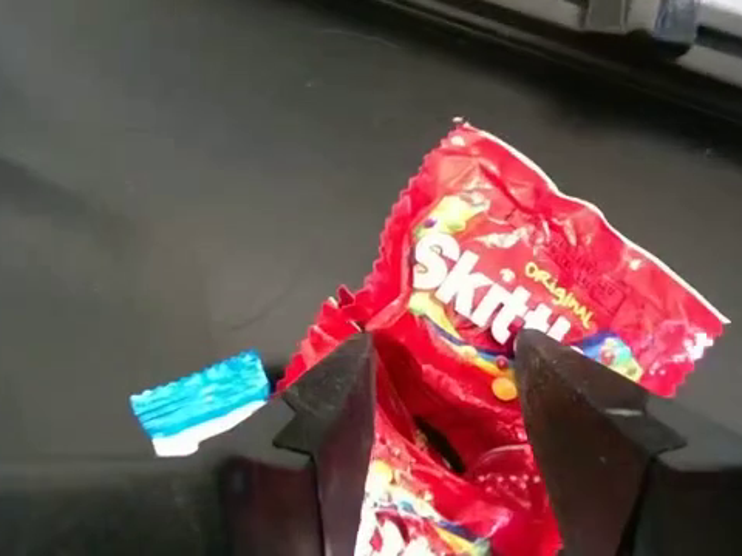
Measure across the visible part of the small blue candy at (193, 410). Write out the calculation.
Actual size ≈ 3.2 cm
Opposite edges: (145, 430), (270, 381)
Size in the image = √((270 − 145)² + (430 − 381)²) = 134 px
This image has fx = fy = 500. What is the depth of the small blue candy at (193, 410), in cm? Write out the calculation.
Depth = focal length × actual size ÷ size in the image = 500 × 3.2 ÷ 134 = 11.9 cm
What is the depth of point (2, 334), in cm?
13.8
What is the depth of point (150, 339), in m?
0.134
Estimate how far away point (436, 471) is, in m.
0.106
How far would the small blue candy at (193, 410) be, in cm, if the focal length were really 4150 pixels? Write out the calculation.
Depth = focal length × actual size ÷ size in the image = 4150 × 3.2 ÷ 134 = 99.1 cm
